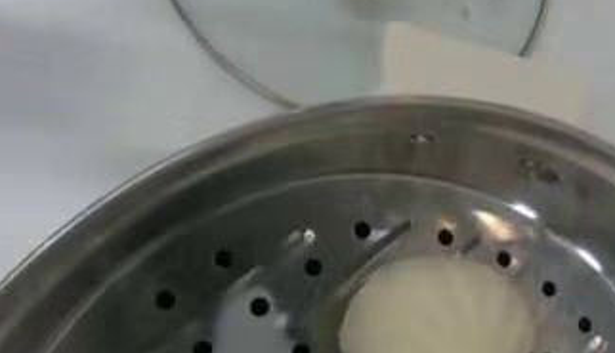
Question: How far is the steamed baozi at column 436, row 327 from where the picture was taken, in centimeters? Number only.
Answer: 23.2

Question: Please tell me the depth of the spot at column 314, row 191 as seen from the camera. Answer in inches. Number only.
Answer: 9.6

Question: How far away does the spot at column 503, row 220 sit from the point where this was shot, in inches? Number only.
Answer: 9.8

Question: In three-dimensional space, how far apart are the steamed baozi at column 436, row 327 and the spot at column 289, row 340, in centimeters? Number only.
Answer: 5.6

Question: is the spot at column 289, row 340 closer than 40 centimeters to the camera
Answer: yes

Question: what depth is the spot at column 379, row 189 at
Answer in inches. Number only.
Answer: 9.7

